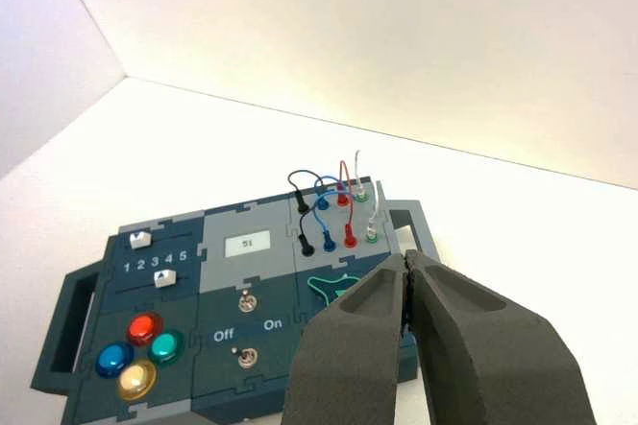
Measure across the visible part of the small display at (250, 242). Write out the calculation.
Physical size ≈ 5.0 cm
Edge pixels: (225, 248), (270, 238)
Apparent size = √((270 − 225)² + (248 − 238)²) = 46 px
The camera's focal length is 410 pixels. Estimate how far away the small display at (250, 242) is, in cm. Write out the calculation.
Distance from the camera = focal length × physical size / apparent size = 410 × 5.0 / 46 = 44.6 cm
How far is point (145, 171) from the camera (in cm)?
64.6
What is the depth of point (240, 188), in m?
0.608
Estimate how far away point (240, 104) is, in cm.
73.6
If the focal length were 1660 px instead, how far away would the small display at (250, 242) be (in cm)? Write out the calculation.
Distance from the camera = focal length × physical size / apparent size = 1660 × 5.0 / 46 = 180.4 cm
